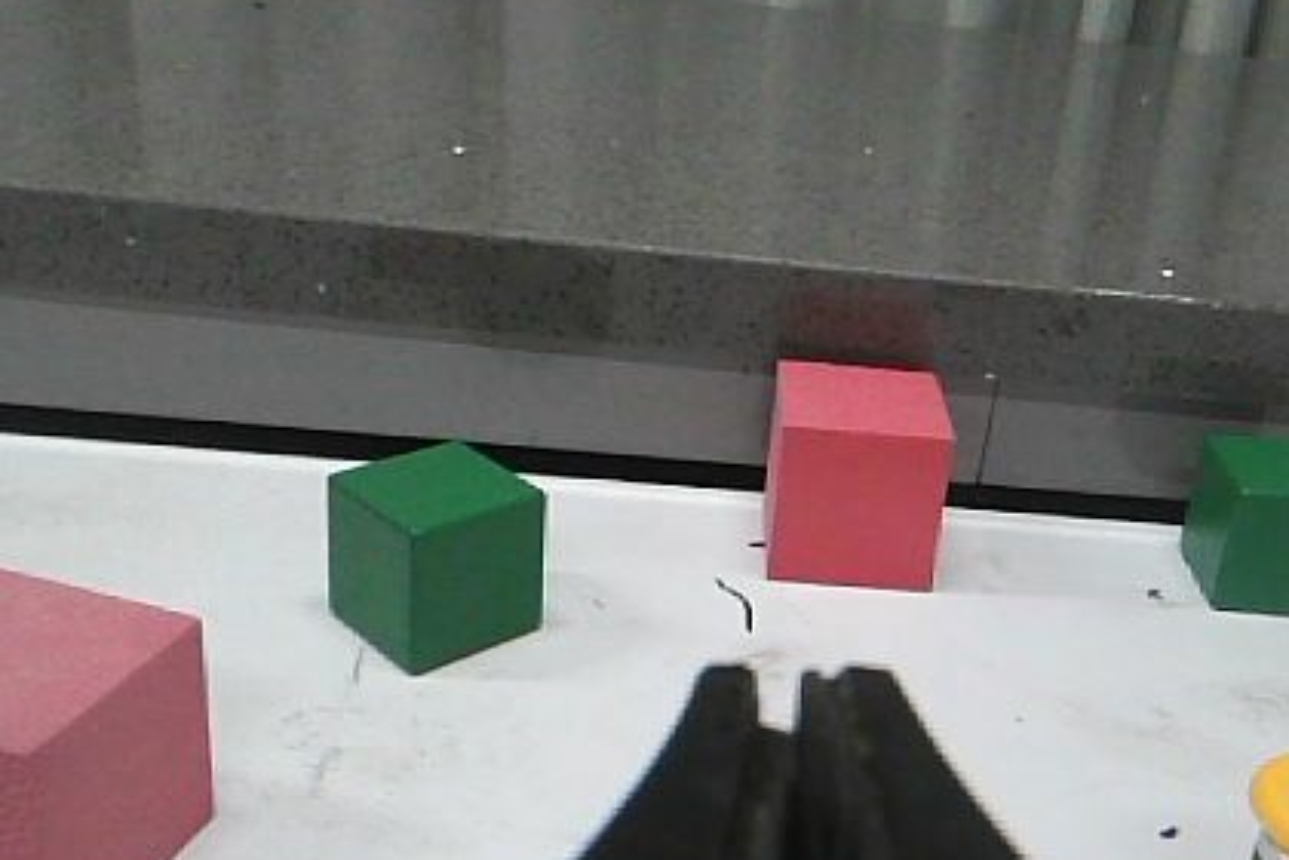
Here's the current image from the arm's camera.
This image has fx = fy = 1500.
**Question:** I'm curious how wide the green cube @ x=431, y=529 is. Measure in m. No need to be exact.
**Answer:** 0.06 meters, roughly.

